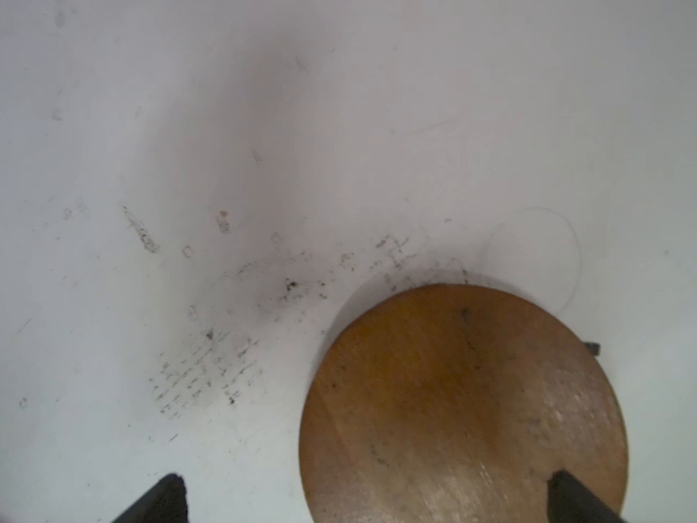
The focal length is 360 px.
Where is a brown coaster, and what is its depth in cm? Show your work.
Location: (456, 401)
Opposite edges: (299, 448), (627, 448)
Span in the image = 627 - 299 = 328 px
Real span ~ 10.9 cm
Distance = focal length * real span / span in the image = 360 * 10.9 / 328 = 12.0 cm
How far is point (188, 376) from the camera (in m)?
0.14
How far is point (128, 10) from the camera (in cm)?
13.6
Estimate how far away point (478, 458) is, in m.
0.12
